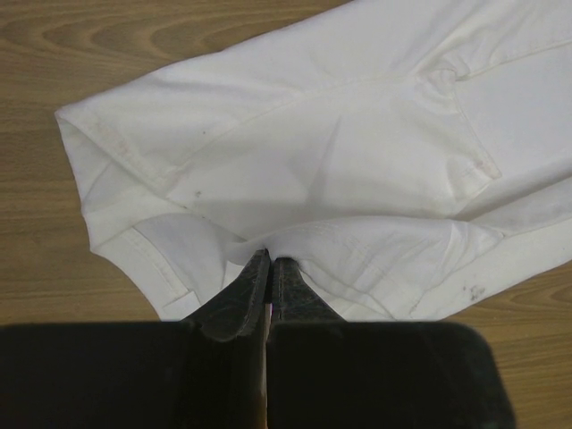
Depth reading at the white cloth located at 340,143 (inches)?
~10.0 inches.
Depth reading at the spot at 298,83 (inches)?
~9.4 inches.
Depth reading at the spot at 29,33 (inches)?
~8.3 inches.
